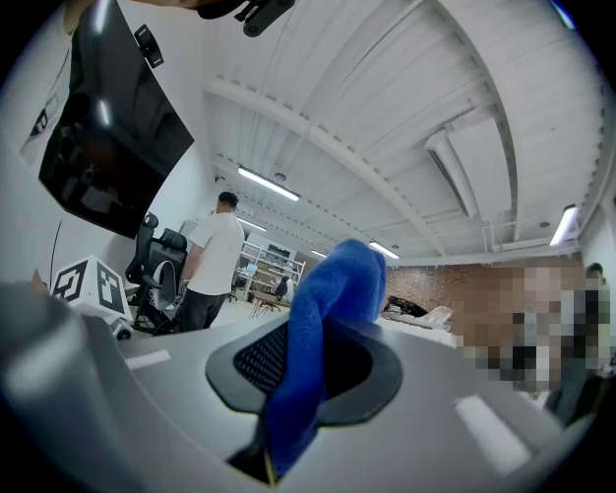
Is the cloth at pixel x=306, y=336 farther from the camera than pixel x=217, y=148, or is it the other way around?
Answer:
Pixel x=217, y=148.
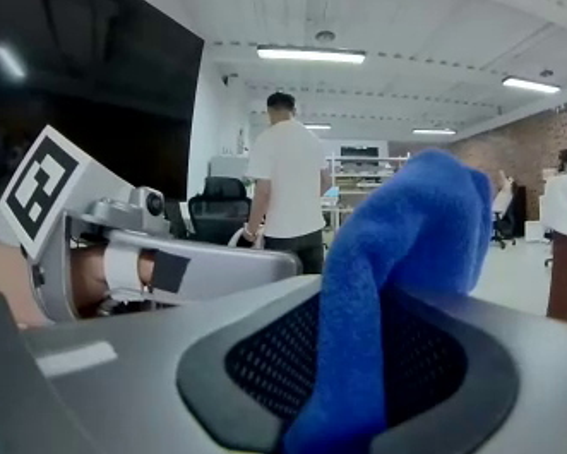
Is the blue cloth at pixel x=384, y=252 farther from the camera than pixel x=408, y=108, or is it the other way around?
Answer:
Pixel x=408, y=108.
